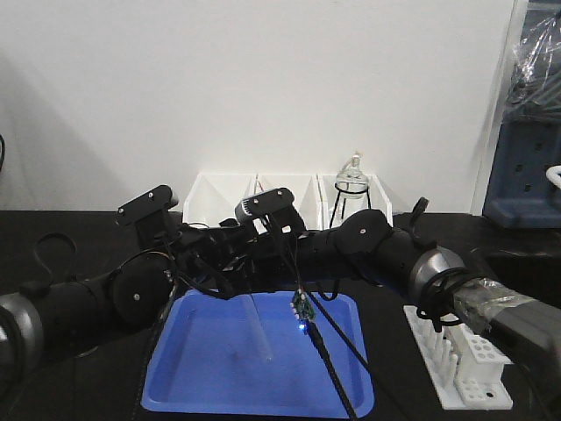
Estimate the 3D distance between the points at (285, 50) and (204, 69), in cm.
19.8
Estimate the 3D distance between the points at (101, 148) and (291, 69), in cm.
53.2
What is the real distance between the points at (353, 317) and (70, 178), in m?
0.843
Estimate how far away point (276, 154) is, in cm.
112.2
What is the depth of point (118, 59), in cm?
103.2
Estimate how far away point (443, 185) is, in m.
1.155
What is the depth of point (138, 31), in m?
1.006
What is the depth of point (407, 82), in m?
1.045
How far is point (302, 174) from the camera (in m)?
1.135
